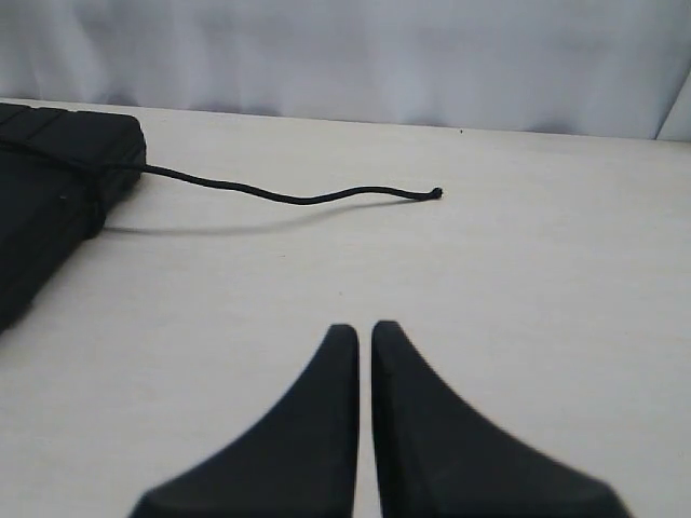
Q: Find out if pixel [131, 480] is farther than 8 inches from the camera
Yes or no?
A: yes
Q: Check whether the distance from the camera to pixel [255, 385] exceeds 6 inches. Yes or no?
A: yes
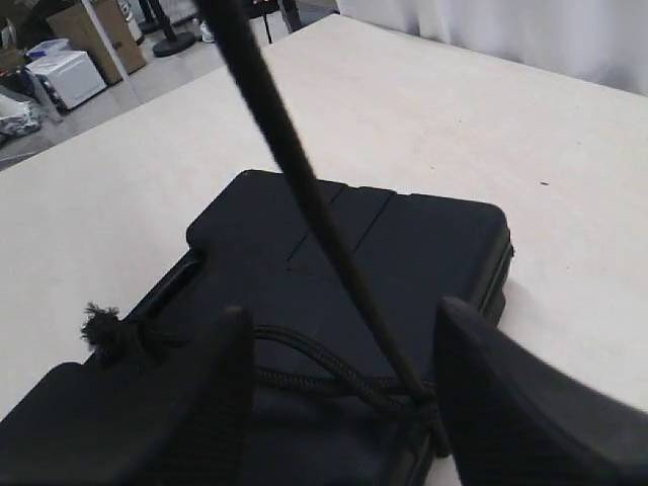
Q: Find out if pixel [141, 451] is farther than 1.3 inches from the camera
Yes or no?
A: yes
Q: Check whether the distance from the camera to pixel [126, 35] exceeds 70 inches. Yes or no?
A: yes
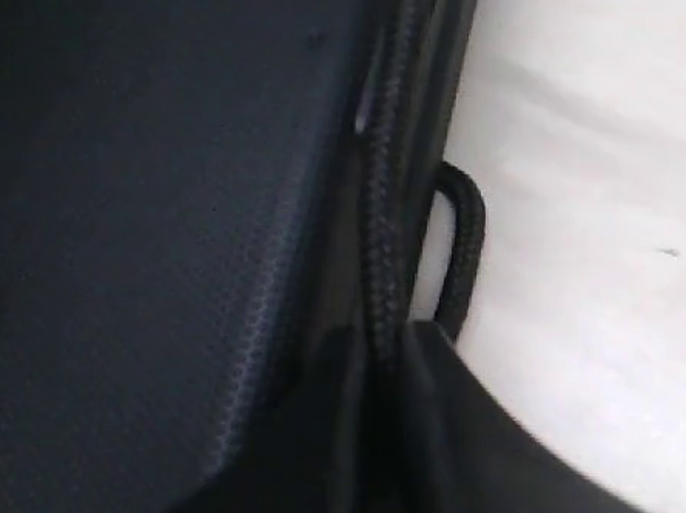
Q: Find out if pixel [577, 486] is farther than 1 inch from the camera
Yes or no?
A: yes
Q: Check whether the distance from the camera to pixel [363, 356] exceeds 8.8 inches. Yes or no?
A: no
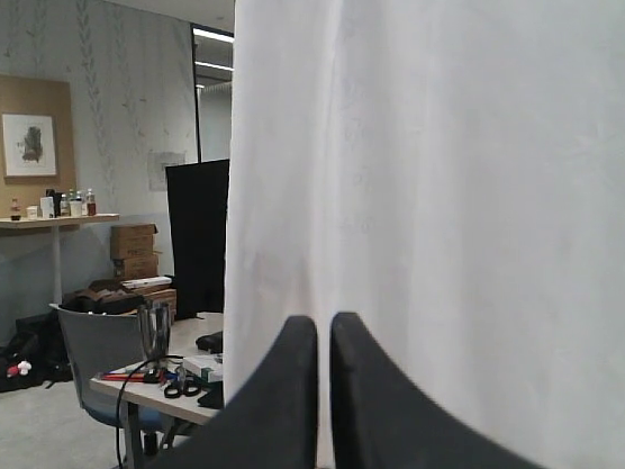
Q: Find out if pixel [19, 162] is farther than 300 inches from the camera
Yes or no?
A: no
Q: Check whether the distance from the camera to pixel [54, 411] exceeds 75 inches. Yes or no?
A: yes
